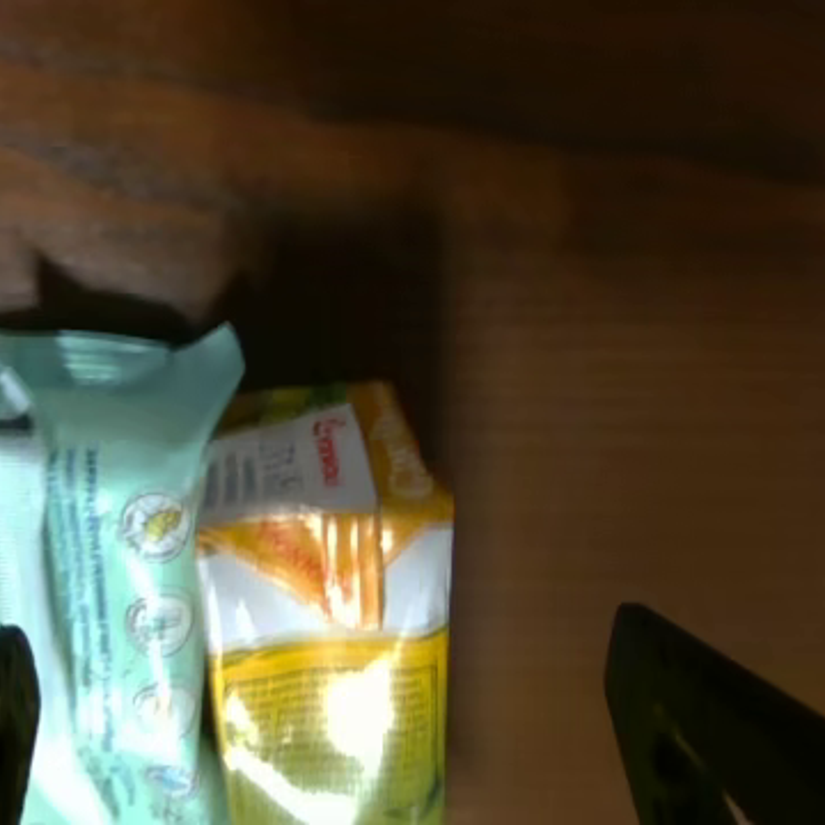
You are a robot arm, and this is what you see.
right of the claw: the pale green packet at (129, 399)? True or false? false
How much left-right adjustment before the fingers are lined up with the package at (326, 507)? Should be 0.3cm to the right.
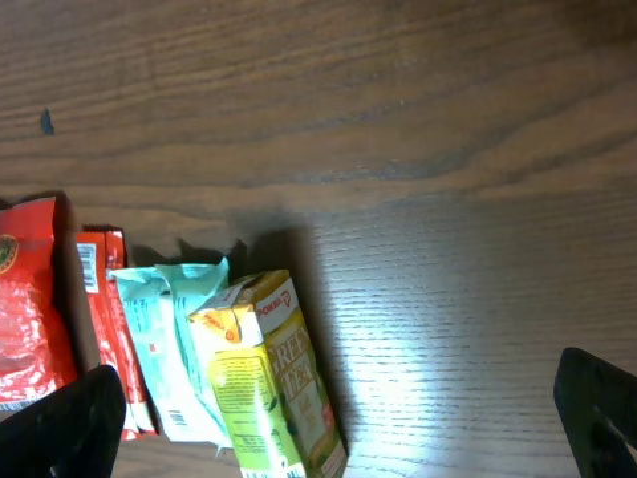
right of the claw: the package at (247, 325)? True or false? false
How much left-right adjustment before the fingers are lined up with the pale green packet at (165, 291)? Should be 9.6cm to the left.
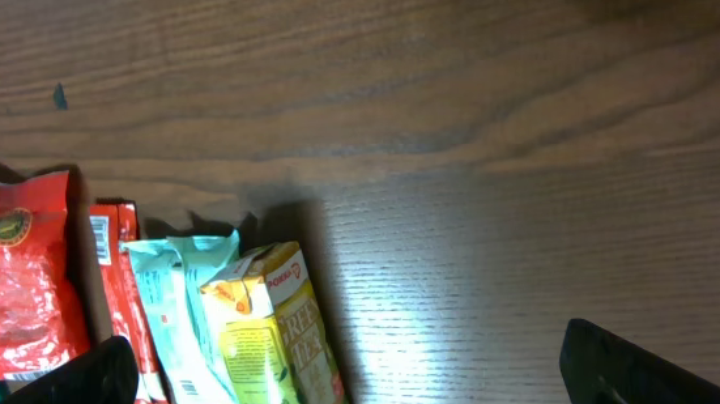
right of the claw: the pale green packet at (177, 263)? True or false? false
How much left-right adjustment before the fingers are lined up with the red snack packet at (5, 302)? Should be 22.1cm to the left.
